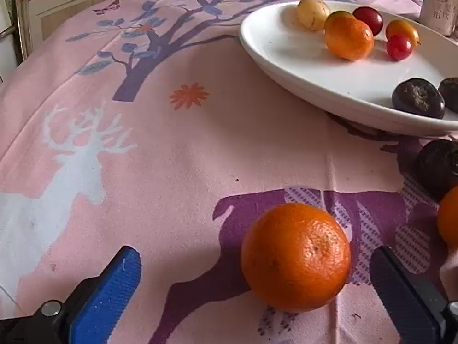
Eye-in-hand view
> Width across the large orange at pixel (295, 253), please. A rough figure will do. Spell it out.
four centimetres
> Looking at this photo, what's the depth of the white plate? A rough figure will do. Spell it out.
twenty-two centimetres
